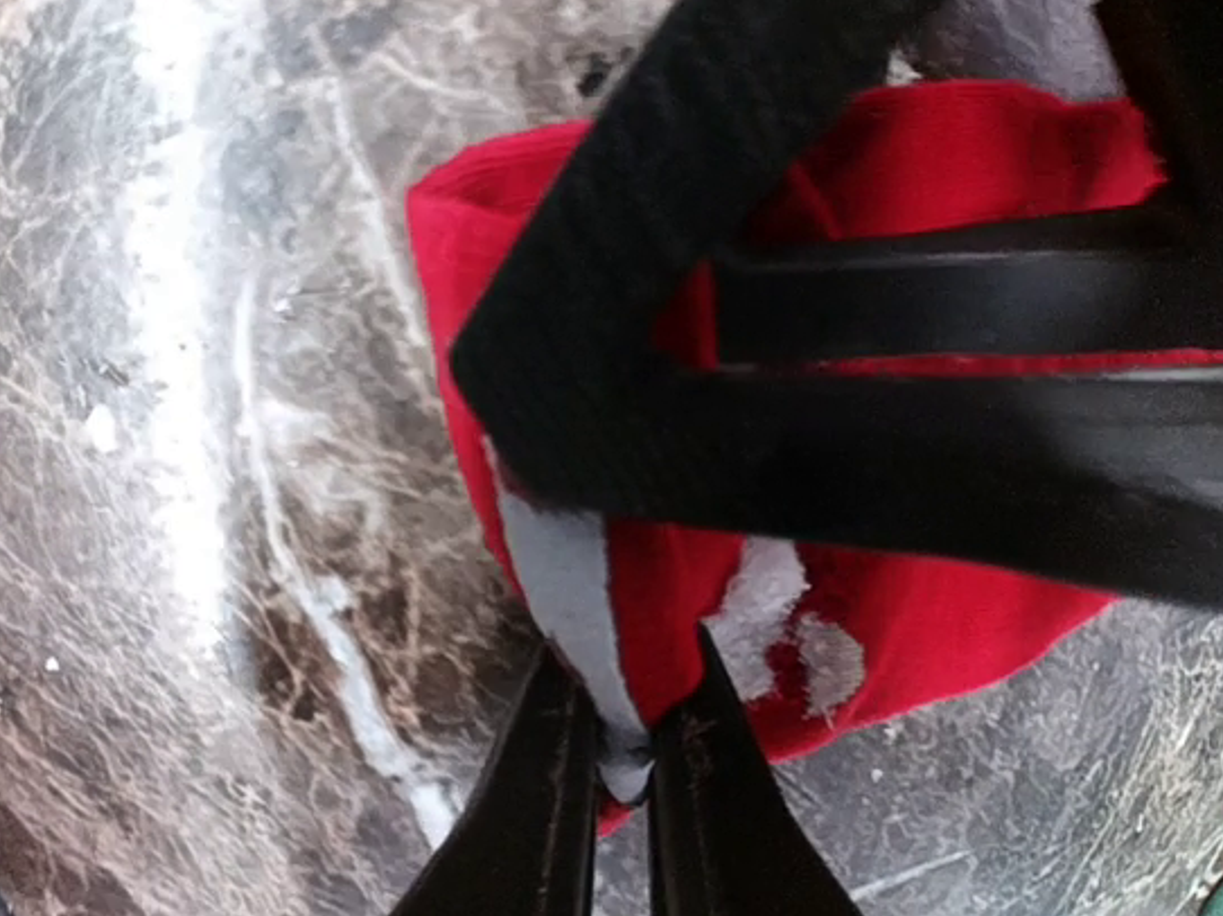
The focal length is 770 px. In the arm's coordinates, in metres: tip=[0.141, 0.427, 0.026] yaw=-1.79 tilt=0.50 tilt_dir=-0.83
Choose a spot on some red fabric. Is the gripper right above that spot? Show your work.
Red fabric: pixel (921, 159)
Where the gripper would land: (626, 663)
Gap right in the image ≈ 0.039 m
Gap up in the image ≈ 0.056 m
Image right, in the arm's axes = (cos(yaw), sin(yaw)) = (cos(-1.79), sin(-1.79)) = (-0.217, -0.976)
Image up, in the arm's axes = (-sin(yaw), cos(yaw)) = (0.976, -0.217)
Move = gap right × image right + gap up × image up = 0.039 × (-0.217, -0.976) + 0.056 × (0.976, -0.217) = (0.046, -0.050) m
Target = tip + move = (0.141, 0.427) + (0.046, -0.050) = (0.187, 0.377) m
Distance to move = √(0.046² + (-0.050)²) = 0.068 m
Lined up (within 0.02 m)? 0.068 ≥ 0.02, so no
